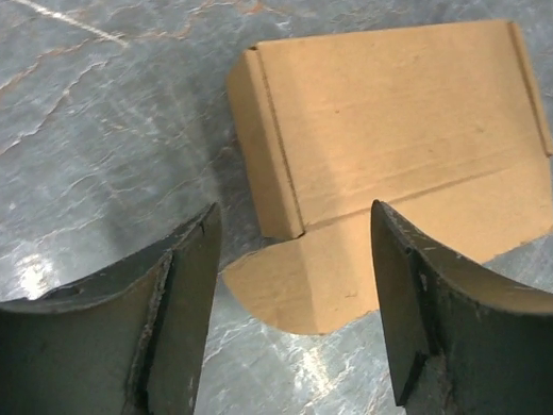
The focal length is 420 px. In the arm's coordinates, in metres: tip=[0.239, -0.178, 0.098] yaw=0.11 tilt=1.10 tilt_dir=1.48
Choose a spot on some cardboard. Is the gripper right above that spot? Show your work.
Cardboard: at (420, 119)
Spot straight below the gripper: (236, 225)
Error right in the image ≈ 0.086 m
Error up in the image ≈ 0.054 m
Image right, in the arm's axes = (cos(yaw), sin(yaw)) = (cos(0.11), sin(0.11)) = (0.994, 0.110)
Image up, in the arm's axes = (-sin(yaw), cos(yaw)) = (-0.110, 0.994)
Move = error right * image right + error up * image up = 0.086 * (0.994, 0.110) + 0.054 * (-0.110, 0.994) = (0.080, 0.063) m
Target = tip + move = (0.239, -0.178) + (0.080, 0.063) = (0.319, -0.115) m
Length of the move = sqrt(0.080^2 + 0.063^2) = 0.102 m
Lined up (within 0.02 m)? 0.102 >= 0.02, so no
